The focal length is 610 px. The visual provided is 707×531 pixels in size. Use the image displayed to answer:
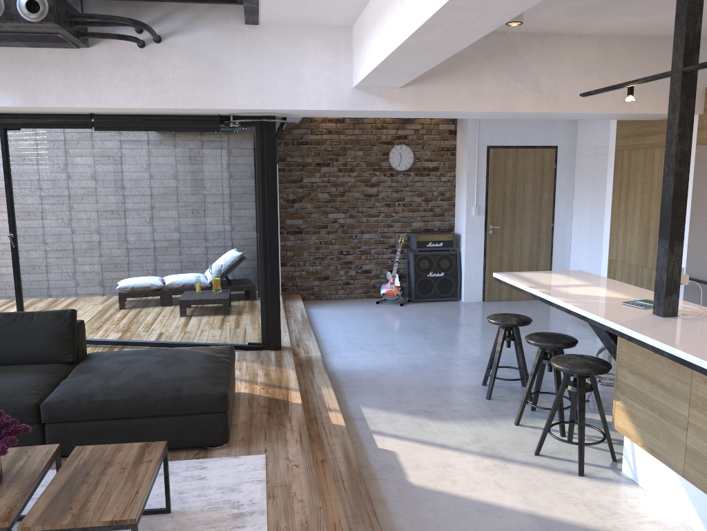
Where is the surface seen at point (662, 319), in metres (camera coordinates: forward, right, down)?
(3.62, 1.83, 0.26)

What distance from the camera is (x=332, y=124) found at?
8297mm

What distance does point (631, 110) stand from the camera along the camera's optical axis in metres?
5.12

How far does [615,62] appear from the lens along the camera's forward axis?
16.5ft

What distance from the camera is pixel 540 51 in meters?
4.93

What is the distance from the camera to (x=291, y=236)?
8448 mm

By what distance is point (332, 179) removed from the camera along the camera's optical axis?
27.6 ft

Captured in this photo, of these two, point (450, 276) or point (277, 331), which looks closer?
point (277, 331)

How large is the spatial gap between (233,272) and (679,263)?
3537 millimetres

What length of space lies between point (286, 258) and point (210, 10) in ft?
14.3

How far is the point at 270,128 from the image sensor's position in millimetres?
5188

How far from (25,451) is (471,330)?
16.7 ft

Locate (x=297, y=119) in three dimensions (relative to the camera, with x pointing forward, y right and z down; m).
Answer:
(7.60, -0.69, -1.93)

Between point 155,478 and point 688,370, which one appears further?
point 688,370

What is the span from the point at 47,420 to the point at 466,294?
6099 mm

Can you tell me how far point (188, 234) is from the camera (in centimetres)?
548

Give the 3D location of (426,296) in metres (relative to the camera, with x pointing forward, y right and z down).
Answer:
(8.50, 1.01, 0.30)

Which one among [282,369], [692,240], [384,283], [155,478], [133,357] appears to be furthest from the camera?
[384,283]

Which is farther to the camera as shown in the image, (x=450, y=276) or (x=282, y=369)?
(x=450, y=276)

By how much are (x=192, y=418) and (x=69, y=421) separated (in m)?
0.66

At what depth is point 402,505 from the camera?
330 cm

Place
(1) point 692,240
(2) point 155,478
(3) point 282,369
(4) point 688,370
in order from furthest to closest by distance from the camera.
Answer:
(1) point 692,240 → (3) point 282,369 → (4) point 688,370 → (2) point 155,478

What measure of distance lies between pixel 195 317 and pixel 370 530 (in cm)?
322
